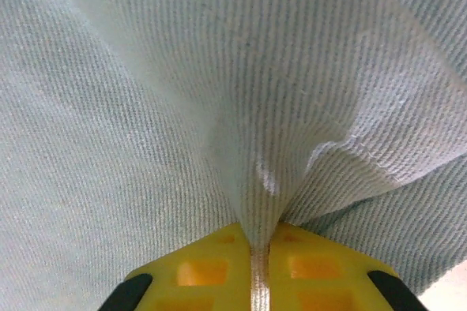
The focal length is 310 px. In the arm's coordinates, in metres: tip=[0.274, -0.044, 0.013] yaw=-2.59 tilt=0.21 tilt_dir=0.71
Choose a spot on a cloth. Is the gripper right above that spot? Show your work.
Cloth: at (202, 81)
Where the gripper would land: (259, 238)
Error right in the image ≈ -0.013 m
Error up in the image ≈ 0.050 m
Image right, in the arm's axes = (cos(yaw), sin(yaw)) = (cos(-2.59), sin(-2.59)) = (-0.852, -0.524)
Image up, in the arm's axes = (-sin(yaw), cos(yaw)) = (0.524, -0.852)
Move = error right × image right + error up × image up = -0.013 × (-0.852, -0.524) + 0.050 × (0.524, -0.852) = (0.037, -0.036) m
Target = tip + move = (0.274, -0.044) + (0.037, -0.036) = (0.311, -0.080) m
Distance to move = √(0.037² + (-0.036)²) = 0.052 m
Lined up (within 0.02 m)? 0.052 ≥ 0.02, so no
